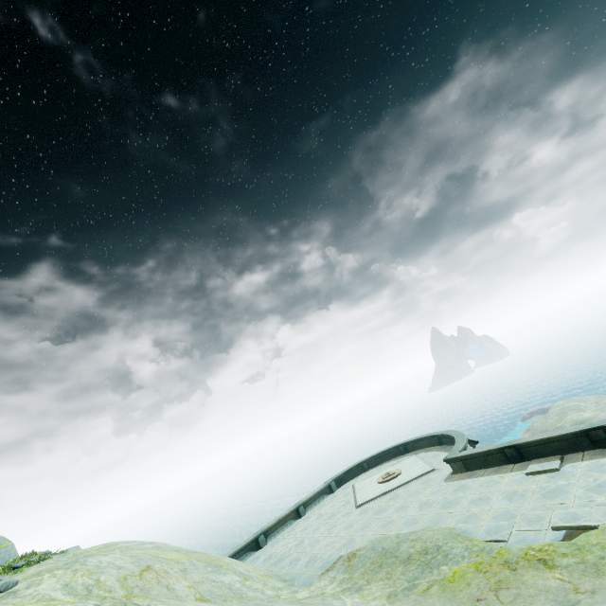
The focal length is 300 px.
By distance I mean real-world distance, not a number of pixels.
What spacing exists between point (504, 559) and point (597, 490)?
490cm

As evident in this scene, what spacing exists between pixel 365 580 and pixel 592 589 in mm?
6826

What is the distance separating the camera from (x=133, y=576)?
1046 centimetres

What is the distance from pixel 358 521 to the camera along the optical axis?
17.2 meters

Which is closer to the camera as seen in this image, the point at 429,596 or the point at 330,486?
the point at 429,596

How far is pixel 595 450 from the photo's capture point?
12992 mm

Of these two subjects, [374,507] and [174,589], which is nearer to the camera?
[174,589]

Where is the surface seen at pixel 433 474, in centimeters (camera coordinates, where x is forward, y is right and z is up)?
(1888, 811, -1071)

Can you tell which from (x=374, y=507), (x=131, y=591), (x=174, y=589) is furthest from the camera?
(x=374, y=507)

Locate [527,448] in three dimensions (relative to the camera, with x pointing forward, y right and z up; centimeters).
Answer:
(1489, 1105, -714)

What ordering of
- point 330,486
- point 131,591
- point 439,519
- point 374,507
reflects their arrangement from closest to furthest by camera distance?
point 131,591 → point 439,519 → point 374,507 → point 330,486

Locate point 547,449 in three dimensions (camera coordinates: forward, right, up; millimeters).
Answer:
(14320, 11568, -6914)

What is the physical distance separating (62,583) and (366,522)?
44.4 ft

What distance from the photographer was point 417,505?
1579 cm

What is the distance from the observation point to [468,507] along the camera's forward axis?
13.2 m

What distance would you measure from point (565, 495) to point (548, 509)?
0.98 m

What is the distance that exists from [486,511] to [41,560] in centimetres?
1884

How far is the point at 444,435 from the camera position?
23344 millimetres

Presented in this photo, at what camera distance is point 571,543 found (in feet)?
26.0

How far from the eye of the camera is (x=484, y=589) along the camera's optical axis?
25.5 ft

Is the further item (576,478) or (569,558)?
(576,478)

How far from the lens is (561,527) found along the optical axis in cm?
859

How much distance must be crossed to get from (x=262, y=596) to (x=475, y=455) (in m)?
12.4
